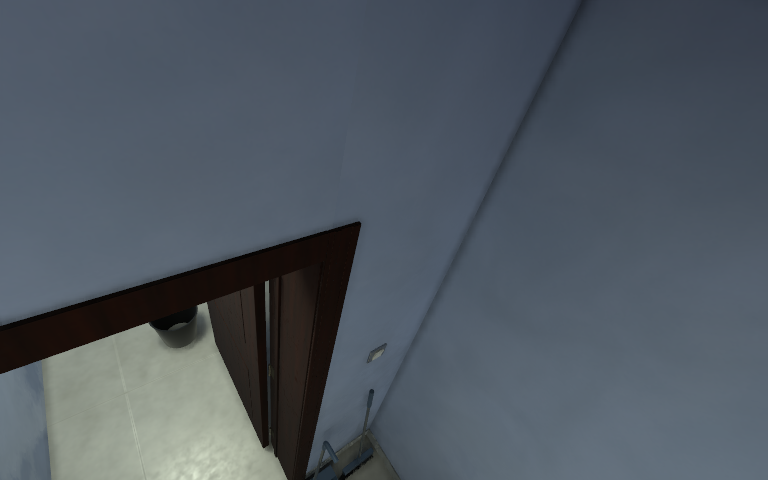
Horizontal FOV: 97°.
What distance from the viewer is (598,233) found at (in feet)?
2.756

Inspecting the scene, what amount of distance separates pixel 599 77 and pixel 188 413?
110.65 inches

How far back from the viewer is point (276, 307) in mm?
1157

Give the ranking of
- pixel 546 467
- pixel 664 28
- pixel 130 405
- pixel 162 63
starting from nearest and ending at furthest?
pixel 162 63 < pixel 664 28 < pixel 546 467 < pixel 130 405

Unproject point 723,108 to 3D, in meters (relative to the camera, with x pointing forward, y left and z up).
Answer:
(0.615, -0.617, 0.239)

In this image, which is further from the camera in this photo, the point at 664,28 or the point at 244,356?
the point at 244,356

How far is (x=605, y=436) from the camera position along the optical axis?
0.975 metres

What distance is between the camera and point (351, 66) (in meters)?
0.506

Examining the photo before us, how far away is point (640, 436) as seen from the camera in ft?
2.941

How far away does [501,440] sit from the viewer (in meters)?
1.329

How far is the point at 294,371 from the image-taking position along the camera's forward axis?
1.244 meters

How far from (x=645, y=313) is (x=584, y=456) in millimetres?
553

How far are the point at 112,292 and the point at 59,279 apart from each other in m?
0.069

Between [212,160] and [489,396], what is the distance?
1283mm

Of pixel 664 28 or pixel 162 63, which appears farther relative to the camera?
pixel 664 28

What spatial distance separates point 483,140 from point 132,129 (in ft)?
2.390

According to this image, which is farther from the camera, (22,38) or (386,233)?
(386,233)

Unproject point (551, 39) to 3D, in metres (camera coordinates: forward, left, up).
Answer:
(0.760, -0.376, 0.450)

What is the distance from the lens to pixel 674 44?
0.642 m

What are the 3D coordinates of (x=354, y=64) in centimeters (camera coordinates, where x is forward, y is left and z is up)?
(50.7, 4.4, 26.3)

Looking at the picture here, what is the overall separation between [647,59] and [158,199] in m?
0.916

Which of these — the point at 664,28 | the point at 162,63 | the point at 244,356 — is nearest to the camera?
the point at 162,63

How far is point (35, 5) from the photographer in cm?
29.0
